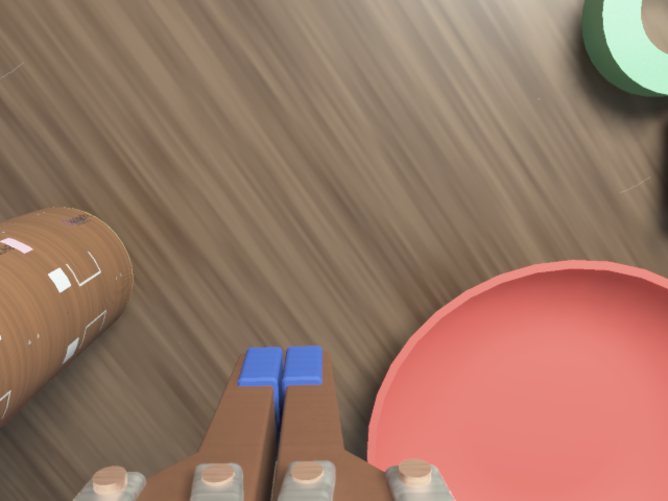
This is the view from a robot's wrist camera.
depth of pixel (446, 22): 23 centimetres
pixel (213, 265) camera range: 25 centimetres
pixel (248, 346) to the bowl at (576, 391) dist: 13 centimetres
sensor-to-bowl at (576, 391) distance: 25 centimetres
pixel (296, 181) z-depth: 24 centimetres
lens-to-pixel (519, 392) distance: 25 centimetres
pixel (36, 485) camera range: 27 centimetres
